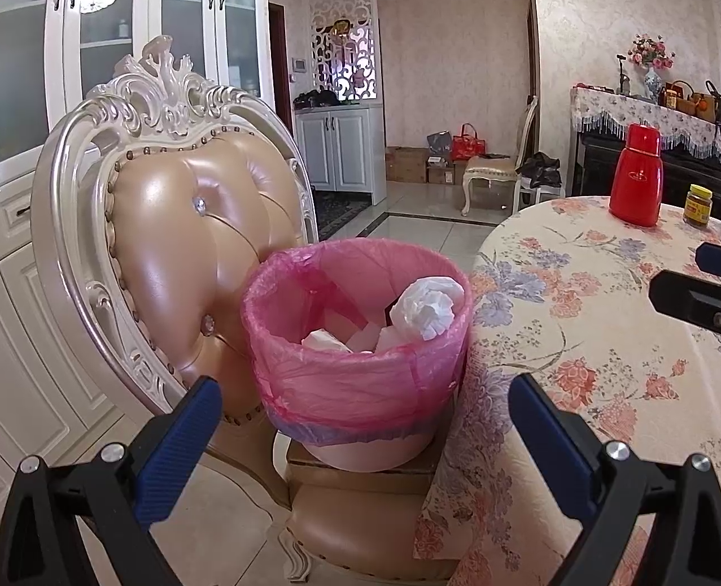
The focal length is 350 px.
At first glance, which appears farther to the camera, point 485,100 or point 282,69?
point 485,100

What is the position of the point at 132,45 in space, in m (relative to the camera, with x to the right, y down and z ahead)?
(-0.862, -0.911, 0.839)

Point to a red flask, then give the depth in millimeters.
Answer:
(636, 184), 576 millimeters

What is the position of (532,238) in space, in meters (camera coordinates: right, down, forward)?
(0.300, -0.093, 0.551)

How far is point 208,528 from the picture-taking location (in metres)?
0.800

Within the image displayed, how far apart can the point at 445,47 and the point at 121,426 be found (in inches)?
176.85

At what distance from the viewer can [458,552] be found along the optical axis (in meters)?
0.354

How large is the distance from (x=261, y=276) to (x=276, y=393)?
143 millimetres

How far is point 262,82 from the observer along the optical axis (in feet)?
5.146

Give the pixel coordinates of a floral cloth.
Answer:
(621, 339)

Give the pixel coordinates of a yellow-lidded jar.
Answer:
[699,204]

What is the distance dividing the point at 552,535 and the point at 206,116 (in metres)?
0.603

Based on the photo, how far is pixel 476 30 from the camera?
2.964m

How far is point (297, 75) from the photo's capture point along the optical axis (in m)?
2.956

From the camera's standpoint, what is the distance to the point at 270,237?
1.507 ft

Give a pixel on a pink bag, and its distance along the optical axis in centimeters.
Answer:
(362,385), 27.7 centimeters

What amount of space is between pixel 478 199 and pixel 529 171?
857 millimetres

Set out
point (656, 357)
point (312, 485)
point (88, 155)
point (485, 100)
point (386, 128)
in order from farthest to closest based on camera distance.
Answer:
point (386, 128), point (485, 100), point (312, 485), point (656, 357), point (88, 155)

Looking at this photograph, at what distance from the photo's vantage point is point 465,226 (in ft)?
8.983

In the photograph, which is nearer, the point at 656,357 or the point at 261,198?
the point at 656,357

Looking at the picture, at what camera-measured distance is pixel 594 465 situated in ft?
0.200

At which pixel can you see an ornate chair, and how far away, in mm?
(181, 249), 307 mm
